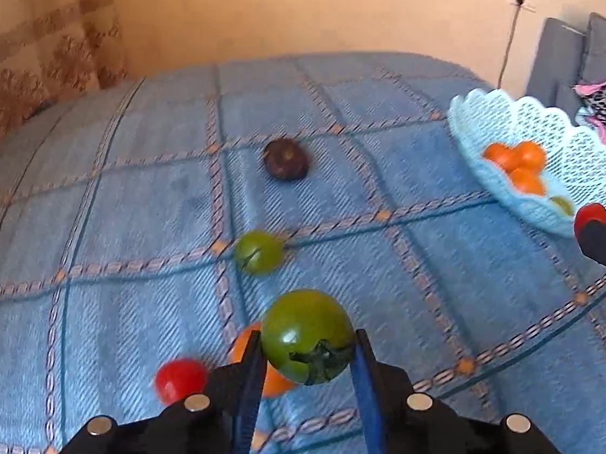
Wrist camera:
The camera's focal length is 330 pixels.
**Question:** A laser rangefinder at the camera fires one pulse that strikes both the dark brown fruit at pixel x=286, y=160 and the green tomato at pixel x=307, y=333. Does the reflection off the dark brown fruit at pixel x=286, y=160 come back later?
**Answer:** Yes

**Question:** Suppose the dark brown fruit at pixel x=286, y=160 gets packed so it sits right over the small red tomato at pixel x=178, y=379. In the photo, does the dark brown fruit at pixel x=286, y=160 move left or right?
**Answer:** Left

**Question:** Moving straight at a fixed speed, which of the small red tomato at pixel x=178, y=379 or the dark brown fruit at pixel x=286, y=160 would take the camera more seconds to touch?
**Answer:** The dark brown fruit

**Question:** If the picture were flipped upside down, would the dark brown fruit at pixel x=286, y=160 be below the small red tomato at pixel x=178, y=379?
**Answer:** Yes

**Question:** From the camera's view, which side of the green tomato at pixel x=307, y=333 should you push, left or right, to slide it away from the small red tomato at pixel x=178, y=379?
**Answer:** Left

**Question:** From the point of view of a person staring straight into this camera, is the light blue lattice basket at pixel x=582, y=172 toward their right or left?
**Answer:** Left

